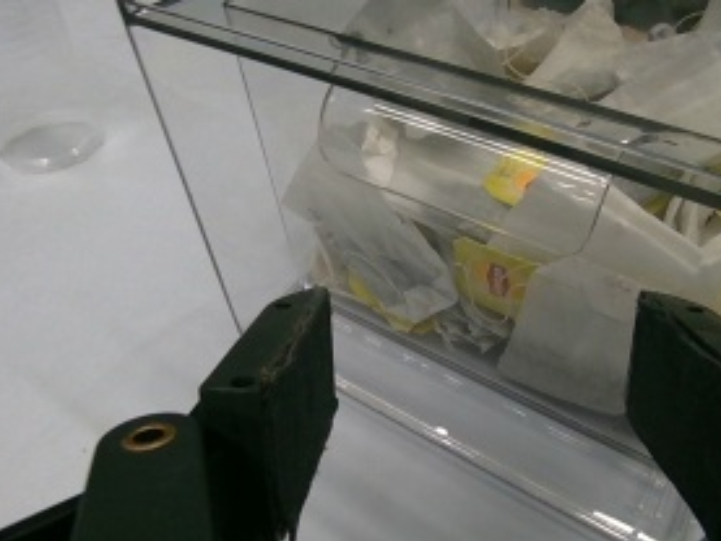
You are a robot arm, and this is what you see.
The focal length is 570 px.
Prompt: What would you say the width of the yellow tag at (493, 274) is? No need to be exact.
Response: 2 centimeters.

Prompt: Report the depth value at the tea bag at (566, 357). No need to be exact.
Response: 16 centimeters.

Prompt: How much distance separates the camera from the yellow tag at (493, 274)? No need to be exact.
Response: 15 centimeters.

